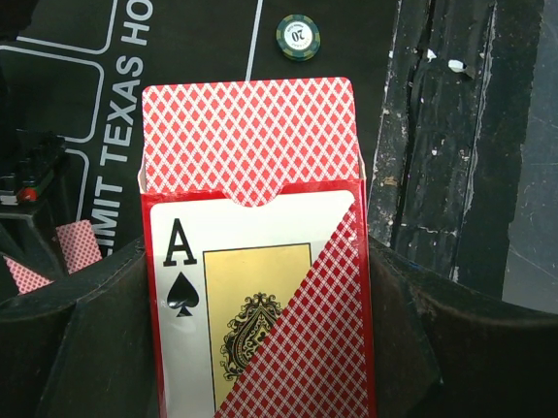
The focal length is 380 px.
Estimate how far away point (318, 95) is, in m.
0.11
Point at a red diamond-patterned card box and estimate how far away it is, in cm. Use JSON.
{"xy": [252, 170], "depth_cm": 11.0}
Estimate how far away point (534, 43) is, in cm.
39.1
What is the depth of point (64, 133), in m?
0.33
